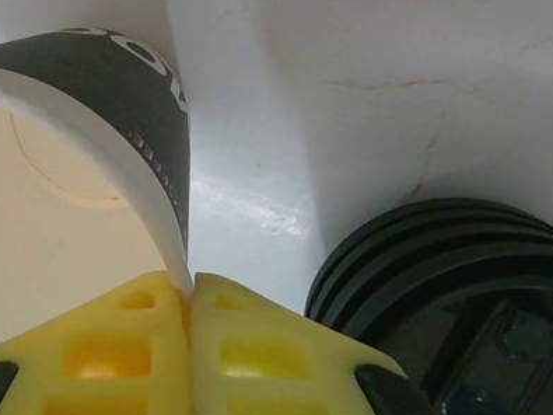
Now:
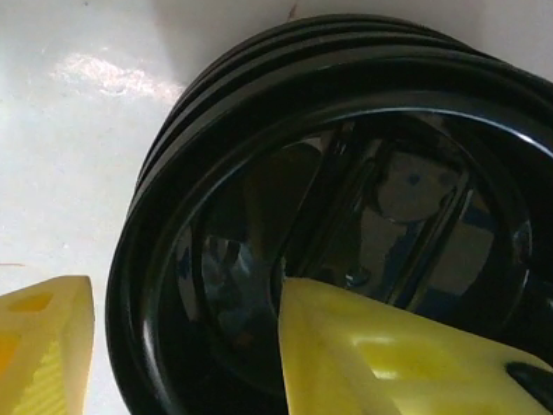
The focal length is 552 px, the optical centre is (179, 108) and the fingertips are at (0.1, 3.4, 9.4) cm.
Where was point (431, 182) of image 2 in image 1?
[544, 335]
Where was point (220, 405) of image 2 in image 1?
out of view
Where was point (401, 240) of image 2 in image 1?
[519, 375]
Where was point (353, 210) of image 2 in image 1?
[485, 350]
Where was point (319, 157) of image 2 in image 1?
[459, 308]
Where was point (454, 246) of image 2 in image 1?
out of view
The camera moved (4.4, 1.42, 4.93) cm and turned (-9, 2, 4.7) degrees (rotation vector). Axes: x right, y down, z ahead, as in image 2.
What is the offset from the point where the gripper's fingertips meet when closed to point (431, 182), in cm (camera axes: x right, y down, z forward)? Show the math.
Match in image 1: (544, 335)
Lens distortion: small
With the camera's turn undone = (544, 335) rotated by (9, -2, -4.7) degrees = (514, 208)
Disparity in x = 514 − 431 = 83 px
Pixels from centre = 514 − 179 = 335 px
Depth = (focal length × move right − pixels from centre × move ahead) ÷ disparity = (552 × 4.4 − 335 × 4.93) ÷ 83 = (2428.8 − 1651.55) ÷ 83 = 777.25 ÷ 83 = 9.4 cm
Right of the camera = (x − centre x) × depth ÷ focal length = (431 − 179) × 9.4 ÷ 552 = 4.3 cm
Down from the camera = (y − centre y) × depth ÷ focal length = (182 − 108) × 9.4 ÷ 552 = 1.3 cm
From the fingertips = (right, down, depth) − fingertips = (4.3, 1.3, 9.4) − (0.1, 3.4, 9.4) = (4.2, -2.1, 0.0) cm
Would the fingertips close on that exact spot? no
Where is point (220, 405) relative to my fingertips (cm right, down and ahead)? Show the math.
Match in image 1: out of view, so can't triangulate
Depth ≈ 10.1 cm
Right of the camera = (x − centre x) × depth ÷ focal length = (220 − 179) × 10.1 ÷ 552 = 0.8 cm
Down from the camera = (y − centre y) × depth ÷ focal length = (405 − 108) × 10.1 ÷ 552 = 5.4 cm
From the fingertips = (right, down, depth) − fingertips = (0.8, 5.4, 10.1) − (0.1, 3.4, 9.4) = (0.7, 2.0, 0.7) cm
Would the fingertips close on that exact spot? no
